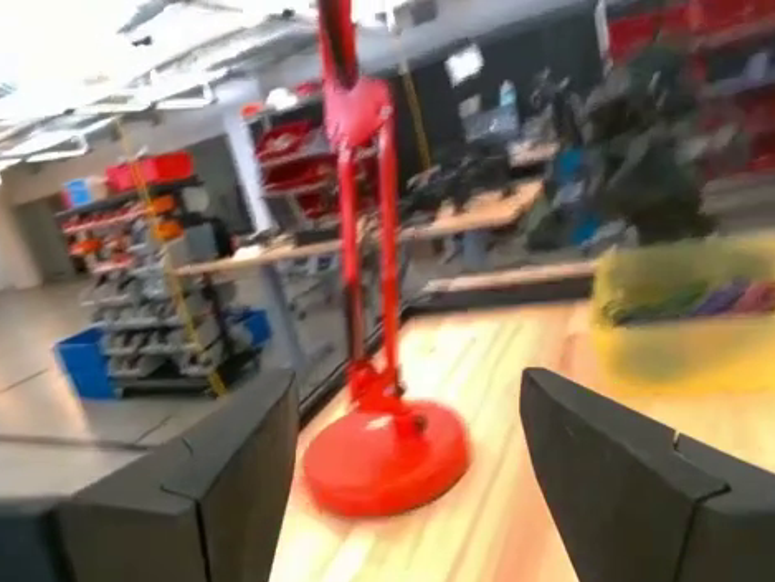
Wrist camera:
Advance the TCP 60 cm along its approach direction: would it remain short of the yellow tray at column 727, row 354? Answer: Nope.
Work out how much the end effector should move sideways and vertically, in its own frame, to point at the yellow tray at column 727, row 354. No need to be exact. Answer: 28 cm right, 13 cm down.
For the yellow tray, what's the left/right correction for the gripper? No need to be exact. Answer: 28 cm right.
